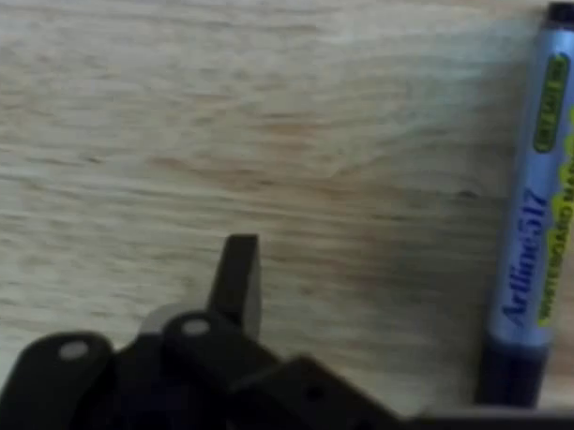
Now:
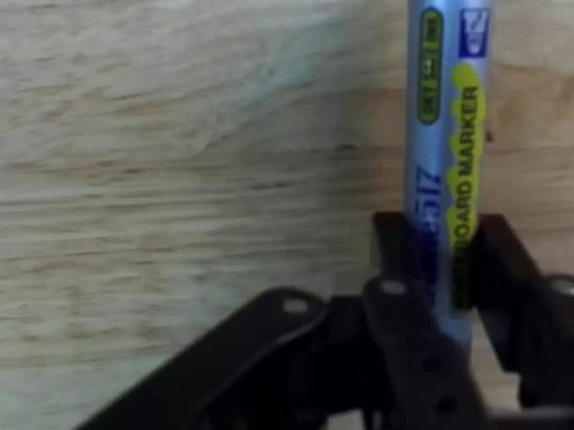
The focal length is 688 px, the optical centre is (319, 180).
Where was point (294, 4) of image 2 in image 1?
[445, 57]
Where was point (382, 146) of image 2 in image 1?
[498, 198]
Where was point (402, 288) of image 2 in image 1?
on the gripper
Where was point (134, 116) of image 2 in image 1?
[279, 134]
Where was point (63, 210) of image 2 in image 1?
[196, 207]
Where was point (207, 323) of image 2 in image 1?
[305, 333]
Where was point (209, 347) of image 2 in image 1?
on the gripper
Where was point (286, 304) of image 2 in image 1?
on the gripper
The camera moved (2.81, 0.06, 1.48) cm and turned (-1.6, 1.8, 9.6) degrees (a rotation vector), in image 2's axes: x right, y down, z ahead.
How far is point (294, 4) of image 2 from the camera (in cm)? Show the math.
In image 1: (445, 57)
Lens distortion: small
With the camera's turn undone = (445, 57) rotated by (1.6, -1.8, -9.6) degrees = (400, 20)
Disparity in x = 400 - 294 = 106 px
Pixels from centre = 400 - 319 = 81 px
Depth = (focal length * move right - pixels from centre * move ahead) / disparity = (688 * 2.81 - 81 * 1.48) / 106 = (1933.28 - 119.88) / 106 = 1813.4 / 106 = 17.1 cm
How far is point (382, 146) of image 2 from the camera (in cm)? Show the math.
In image 1: (498, 198)
Lens distortion: small
With the camera's turn undone = (498, 198) rotated by (1.6, -1.8, -9.6) degrees = (474, 151)
Disparity in x = 474 - 382 = 92 px
Pixels from centre = 474 - 319 = 155 px
Depth = (focal length * move right - pixels from centre * move ahead) / disparity = (688 * 2.81 - 155 * 1.48) / 92 = (1933.28 - 229.4) / 92 = 1703.88 / 92 = 18.5 cm
